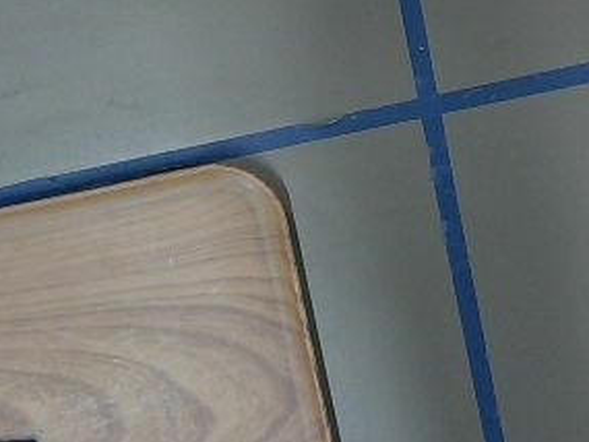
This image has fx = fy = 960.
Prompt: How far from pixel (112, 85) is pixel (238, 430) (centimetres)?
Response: 18.8 cm

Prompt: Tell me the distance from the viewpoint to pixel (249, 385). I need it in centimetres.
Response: 50.2 cm

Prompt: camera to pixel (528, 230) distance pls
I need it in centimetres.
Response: 49.1 cm

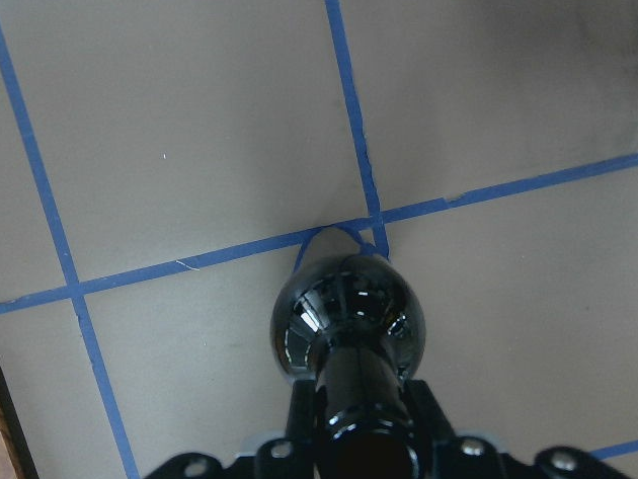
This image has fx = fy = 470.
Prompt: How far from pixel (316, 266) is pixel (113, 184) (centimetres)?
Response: 21.6 cm

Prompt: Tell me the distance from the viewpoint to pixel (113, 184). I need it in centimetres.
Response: 35.6 cm

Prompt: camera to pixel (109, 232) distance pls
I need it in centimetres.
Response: 36.1 cm

